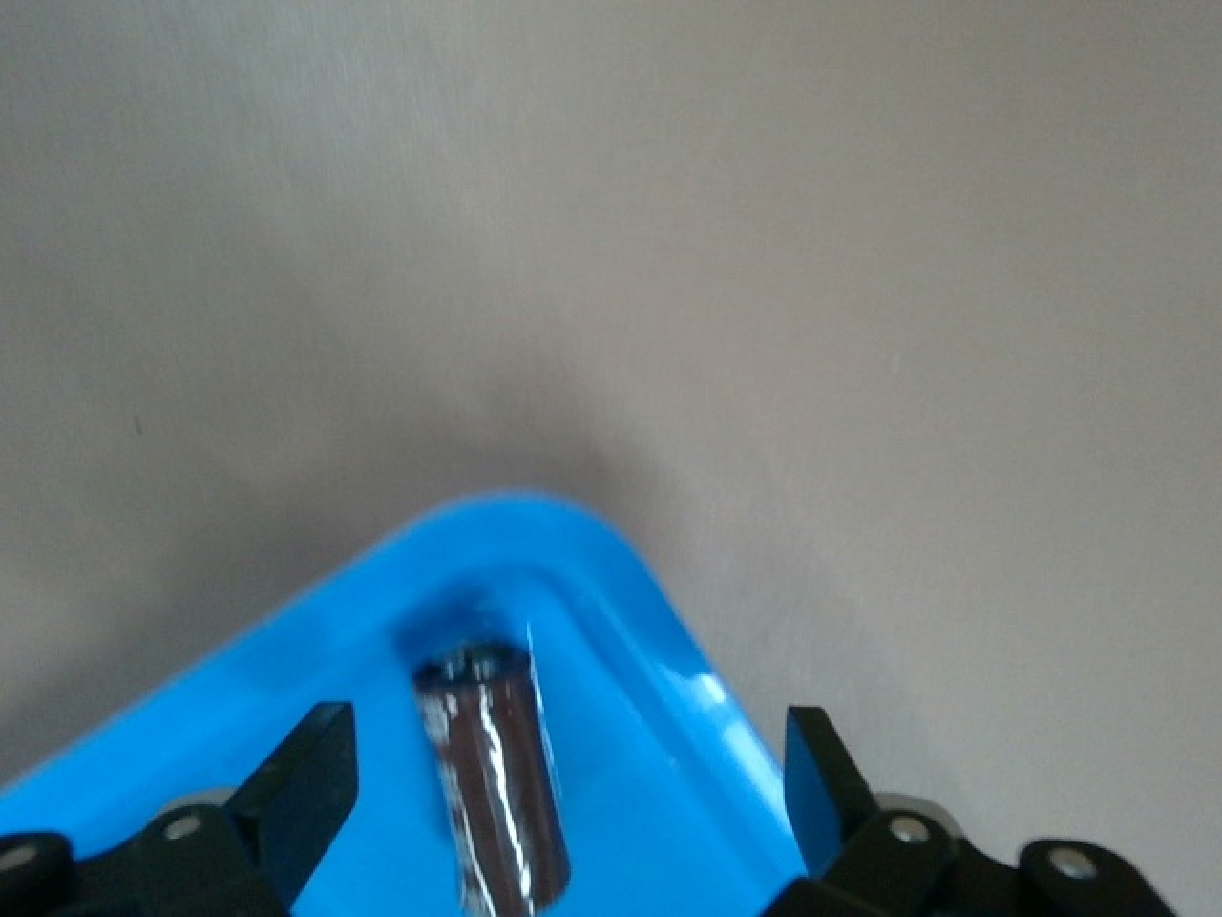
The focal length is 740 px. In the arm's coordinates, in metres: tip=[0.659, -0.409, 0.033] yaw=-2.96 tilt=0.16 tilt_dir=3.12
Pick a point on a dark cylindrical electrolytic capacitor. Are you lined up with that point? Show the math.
Dark cylindrical electrolytic capacitor: at (478, 696)
Going straight down, the gripper lands at: (558, 684)
Error right in the image ≈ -0.021 m
Error up in the image ≈ 0.010 m
Image right, in the arm's axes = (cos(yaw), sin(yaw)) = (cos(-2.96), sin(-2.96)) = (-0.984, -0.181)
Image up, in the arm's axes = (-sin(yaw), cos(yaw)) = (0.181, -0.984)
Move = error right * image right + error up * image up = -0.021 * (-0.984, -0.181) + 0.010 * (0.181, -0.984) = (0.022, -0.006) m
Goal = tip + move = (0.659, -0.409) + (0.022, -0.006) = (0.681, -0.415) m
Distance to move = sqrt(0.022^2 + (-0.006)^2) = 0.023 m
Lined up (within 0.02 m)? 0.023 >= 0.02, so no
